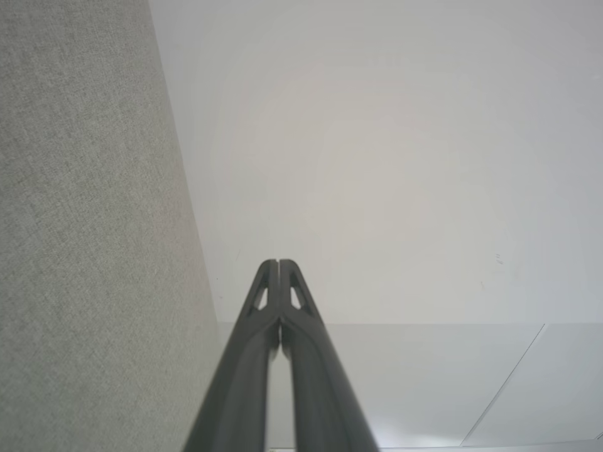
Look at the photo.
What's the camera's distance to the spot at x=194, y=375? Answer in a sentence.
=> The distance from the camera to the spot at x=194, y=375 is 0.382 metres.
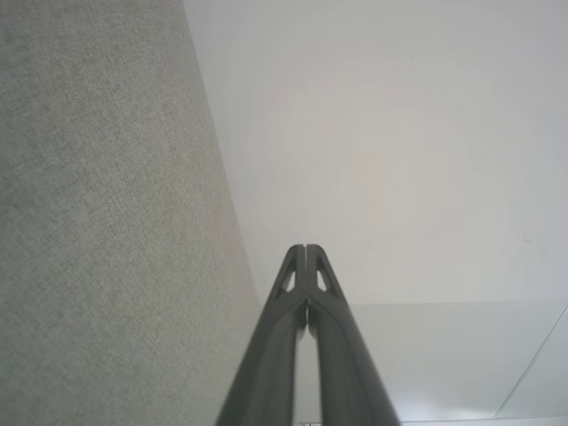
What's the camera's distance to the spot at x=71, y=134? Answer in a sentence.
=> The distance from the camera to the spot at x=71, y=134 is 0.162 metres.
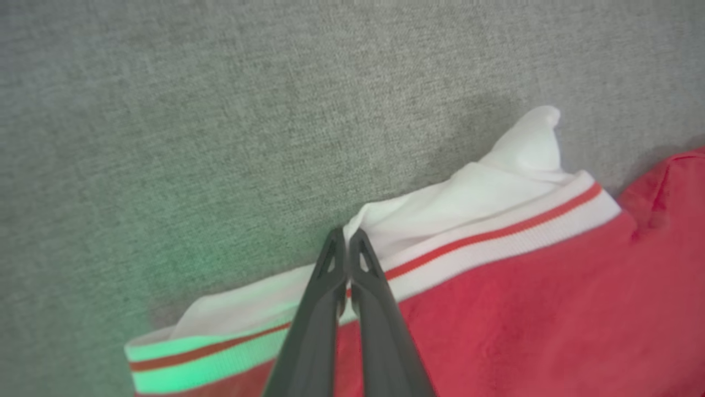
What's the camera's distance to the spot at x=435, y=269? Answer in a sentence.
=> The distance from the camera to the spot at x=435, y=269 is 0.100 metres.
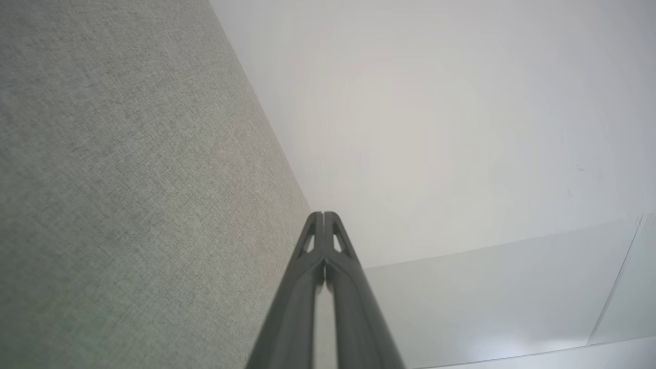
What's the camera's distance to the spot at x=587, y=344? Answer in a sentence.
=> The distance from the camera to the spot at x=587, y=344 is 0.893 metres.
